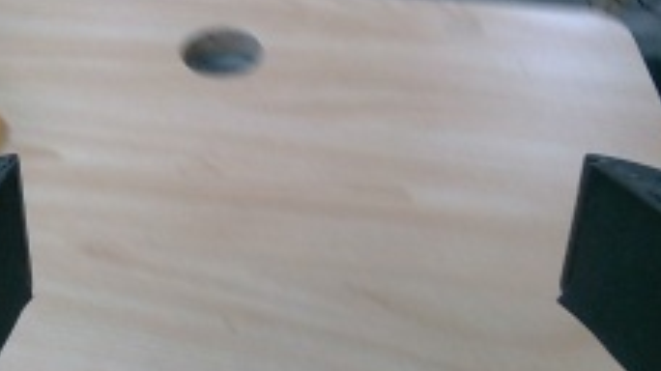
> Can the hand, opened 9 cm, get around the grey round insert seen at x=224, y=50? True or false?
True.
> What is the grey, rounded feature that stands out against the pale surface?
It appears to be a round hole or recess with a grey interior.
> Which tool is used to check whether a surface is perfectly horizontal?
A spirit level
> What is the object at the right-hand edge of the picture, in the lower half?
It is a black jaw or finger, most likely belonging to the gripper.
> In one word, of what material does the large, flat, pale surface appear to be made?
Wood
